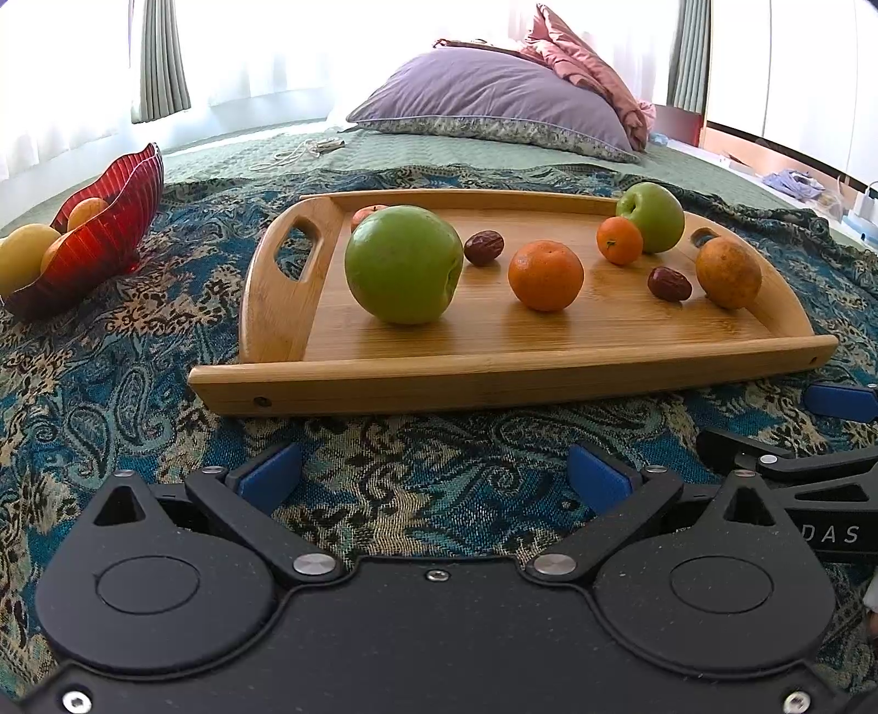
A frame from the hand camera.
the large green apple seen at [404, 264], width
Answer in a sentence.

For the large green apple seen at [404, 264], the width is 5.6 centimeters.

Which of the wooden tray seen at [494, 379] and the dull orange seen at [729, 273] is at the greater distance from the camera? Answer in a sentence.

Between the wooden tray seen at [494, 379] and the dull orange seen at [729, 273], the greater distance from the camera belongs to the dull orange.

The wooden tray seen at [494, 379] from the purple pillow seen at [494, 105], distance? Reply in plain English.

Straight-line distance, the wooden tray seen at [494, 379] to the purple pillow seen at [494, 105]: 84.2 centimeters.

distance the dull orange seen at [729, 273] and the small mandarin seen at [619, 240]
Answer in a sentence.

The segment joining the dull orange seen at [729, 273] and the small mandarin seen at [619, 240] has a length of 8.2 centimeters.

